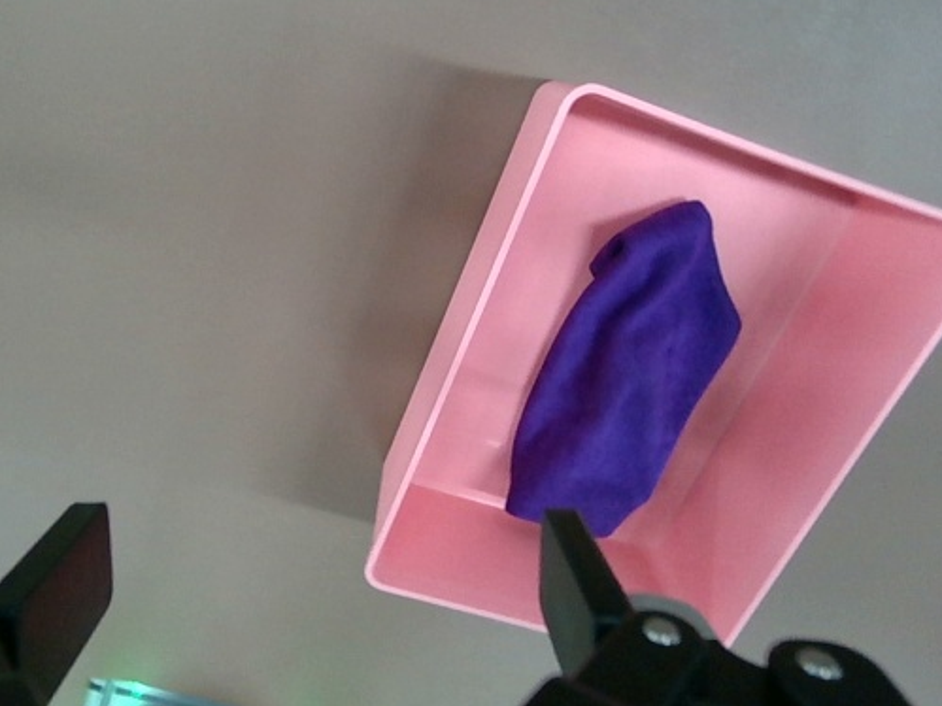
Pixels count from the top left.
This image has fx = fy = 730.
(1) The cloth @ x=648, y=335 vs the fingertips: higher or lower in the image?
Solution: Higher
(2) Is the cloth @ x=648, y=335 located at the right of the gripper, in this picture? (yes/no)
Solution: Yes
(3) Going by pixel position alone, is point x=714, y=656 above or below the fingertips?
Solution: Below
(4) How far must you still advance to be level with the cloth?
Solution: 12 inches
